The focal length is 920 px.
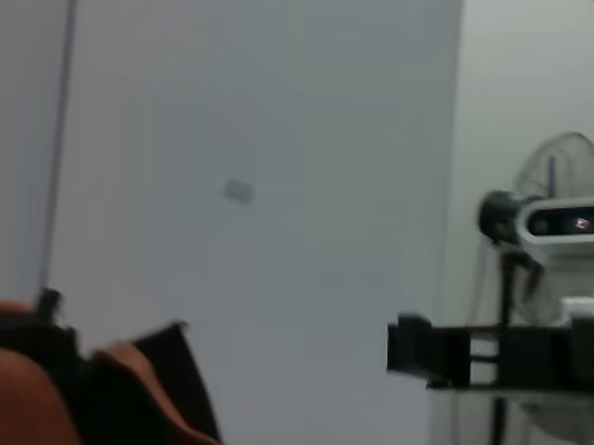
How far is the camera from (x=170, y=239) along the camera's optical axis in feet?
3.031

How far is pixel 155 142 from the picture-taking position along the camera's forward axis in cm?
92.7

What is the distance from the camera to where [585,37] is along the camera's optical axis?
105.87 inches

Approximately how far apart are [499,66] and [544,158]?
0.311 metres

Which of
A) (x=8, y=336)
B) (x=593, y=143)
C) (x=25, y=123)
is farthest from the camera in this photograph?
(x=593, y=143)

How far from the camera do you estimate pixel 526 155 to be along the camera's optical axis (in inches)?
107.49

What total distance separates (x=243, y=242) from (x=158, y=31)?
0.231 m

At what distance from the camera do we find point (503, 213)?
267.4cm

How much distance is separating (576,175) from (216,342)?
78.34 inches

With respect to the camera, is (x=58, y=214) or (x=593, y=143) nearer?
(x=58, y=214)

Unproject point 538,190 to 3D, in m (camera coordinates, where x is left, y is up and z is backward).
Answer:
(-0.702, 0.093, -2.697)

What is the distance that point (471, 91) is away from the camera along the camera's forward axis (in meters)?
2.772

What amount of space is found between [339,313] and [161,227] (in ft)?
0.651

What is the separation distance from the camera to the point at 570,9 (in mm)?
2696

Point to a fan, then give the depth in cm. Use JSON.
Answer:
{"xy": [564, 179], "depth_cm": 268.3}

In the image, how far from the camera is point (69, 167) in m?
0.948

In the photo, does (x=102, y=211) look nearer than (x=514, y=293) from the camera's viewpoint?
Yes

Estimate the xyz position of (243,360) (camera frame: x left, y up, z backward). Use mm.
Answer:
(51, -134, -905)
